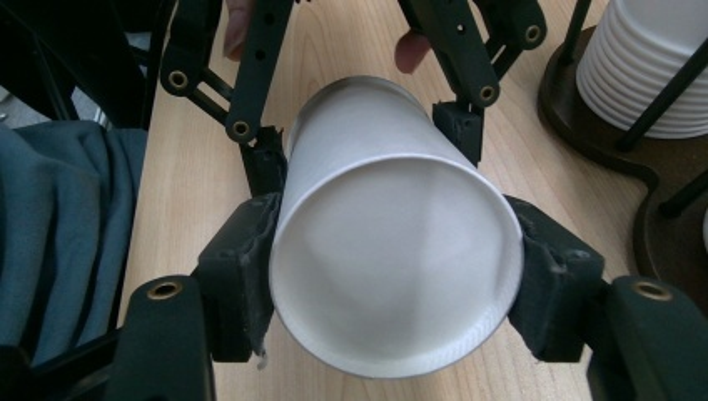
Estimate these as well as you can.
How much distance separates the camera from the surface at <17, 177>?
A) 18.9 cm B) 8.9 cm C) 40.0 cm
A) 18.9 cm
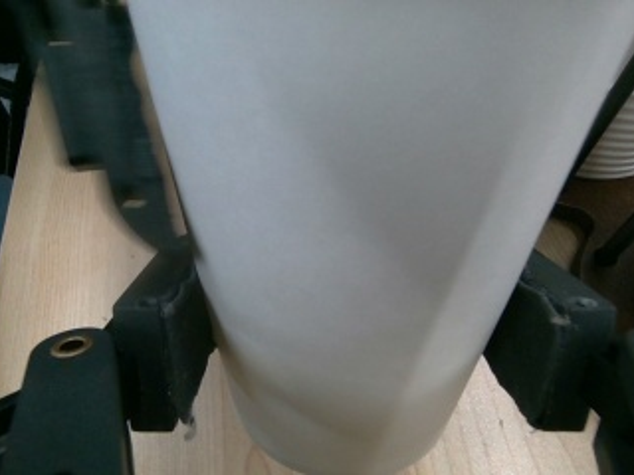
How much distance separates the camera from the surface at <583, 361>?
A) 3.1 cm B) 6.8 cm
B) 6.8 cm
